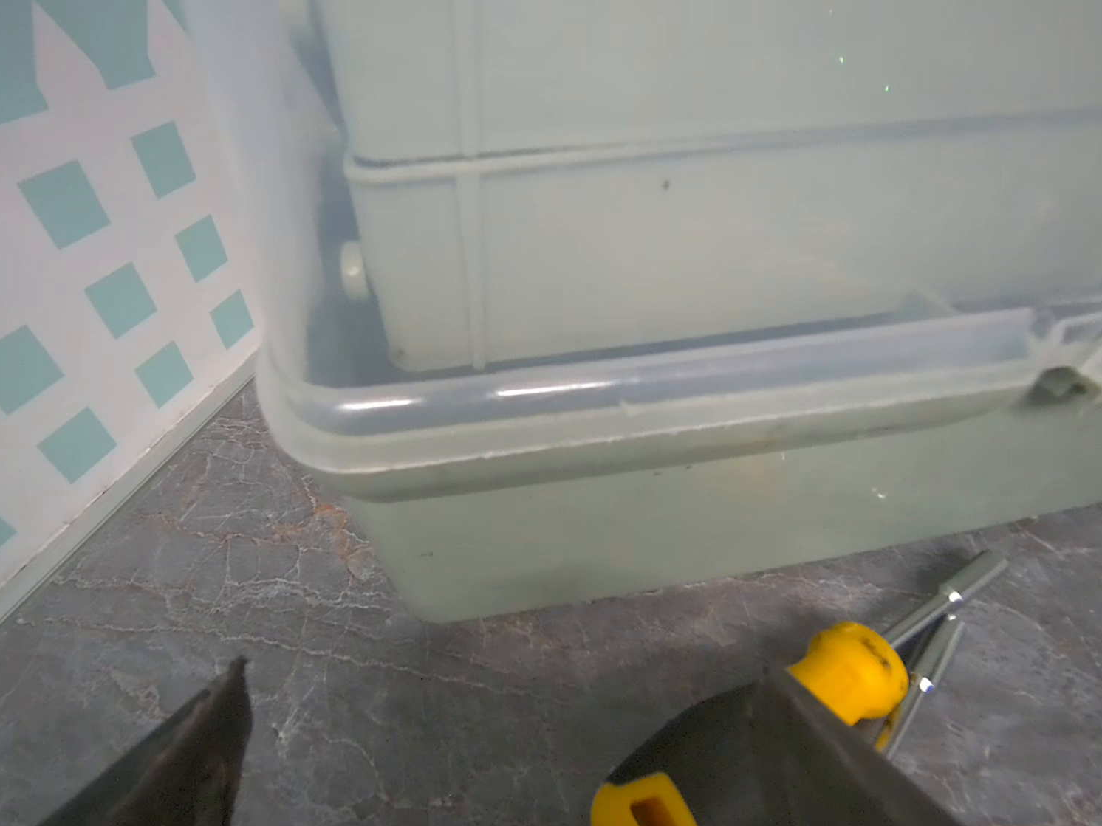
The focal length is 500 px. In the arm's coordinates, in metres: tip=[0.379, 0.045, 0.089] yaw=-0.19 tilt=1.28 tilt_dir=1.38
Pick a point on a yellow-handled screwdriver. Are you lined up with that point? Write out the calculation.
Yellow-handled screwdriver: at (851, 675)
Where the gripper would land if lowered straight down: (501, 804)
Offset right in the image ≈ 0.104 m
Offset up in the image ≈ 0.025 m
Image right, in the arm's axes = (cos(yaw), sin(yaw)) = (cos(-0.19), sin(-0.19)) = (0.982, -0.189)
Image up, in the arm's axes = (-sin(yaw), cos(yaw)) = (0.189, 0.982)
Move = offset right * image right + offset up * image up = 0.104 * (0.982, -0.189) + 0.025 * (0.189, 0.982) = (0.107, 0.005) m
New position = tip + move = (0.379, 0.045) + (0.107, 0.005) = (0.486, 0.050) m
Length of the move = sqrt(0.107^2 + 0.005^2) = 0.107 m
Lined up (within 0.02 m)? 0.107 >= 0.02, so no
